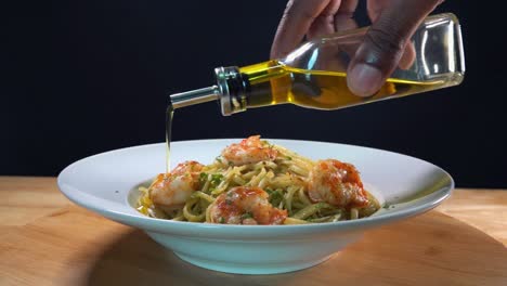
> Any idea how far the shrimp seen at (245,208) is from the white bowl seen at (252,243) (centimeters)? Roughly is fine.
about 5 centimeters
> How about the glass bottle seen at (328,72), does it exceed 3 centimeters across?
yes
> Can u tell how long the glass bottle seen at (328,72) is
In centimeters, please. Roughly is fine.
about 21 centimeters
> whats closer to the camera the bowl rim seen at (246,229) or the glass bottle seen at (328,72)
the bowl rim
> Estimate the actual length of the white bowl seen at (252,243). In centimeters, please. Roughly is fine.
about 26 centimeters
